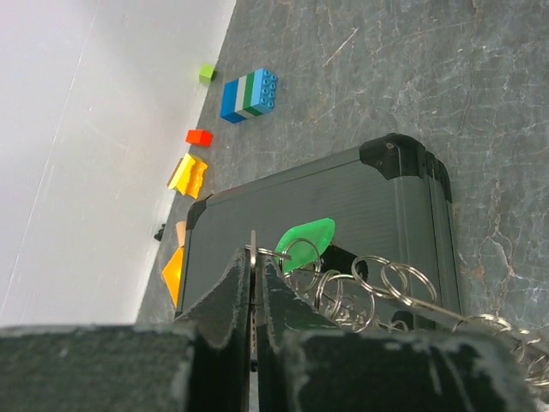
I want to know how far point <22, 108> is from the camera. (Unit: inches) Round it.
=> 23 in
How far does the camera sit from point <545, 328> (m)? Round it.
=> 0.32 m
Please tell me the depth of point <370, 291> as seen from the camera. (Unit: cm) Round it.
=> 30 cm
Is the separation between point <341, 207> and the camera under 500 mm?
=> yes
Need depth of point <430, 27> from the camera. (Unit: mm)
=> 449 mm
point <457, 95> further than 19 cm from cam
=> yes
